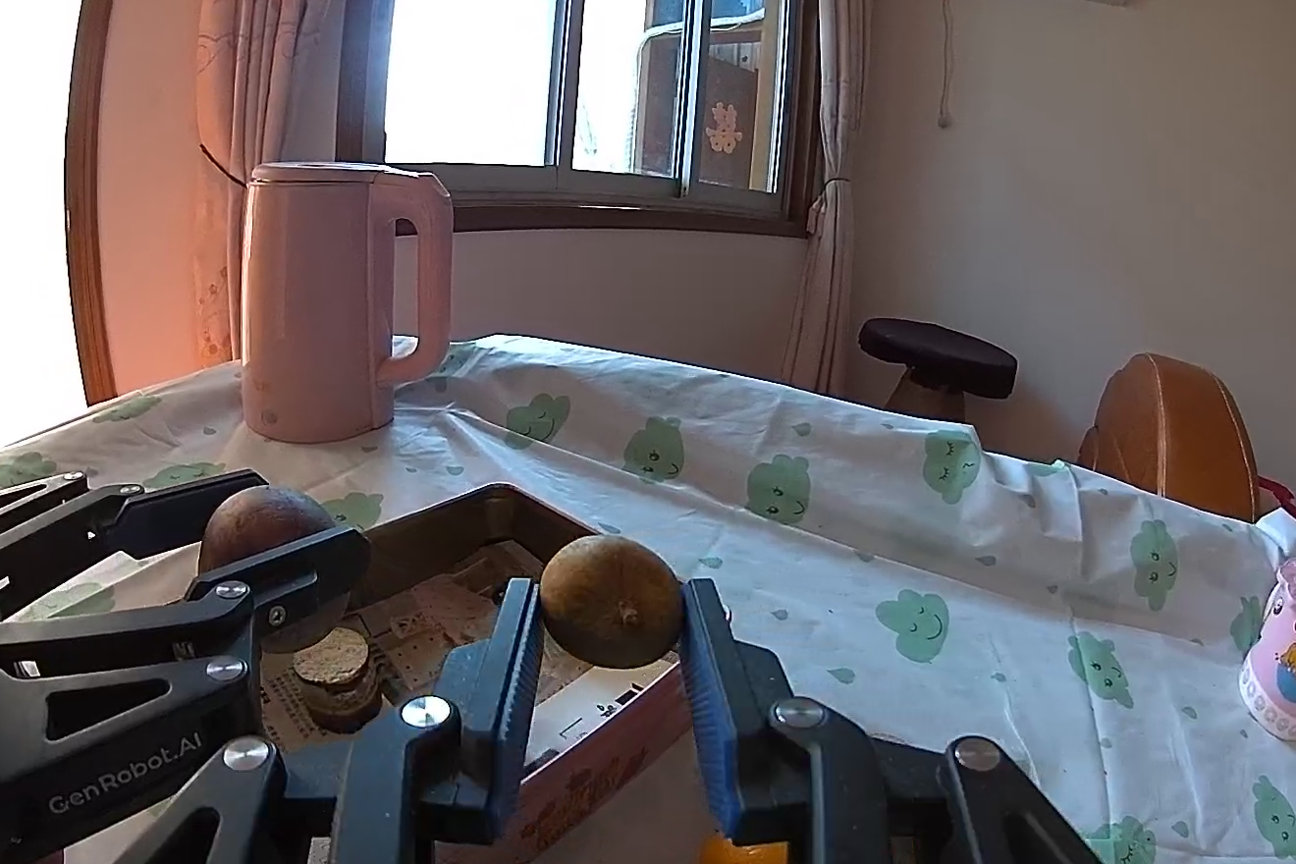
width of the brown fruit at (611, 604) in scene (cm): 2.7
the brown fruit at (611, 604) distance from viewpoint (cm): 10.7
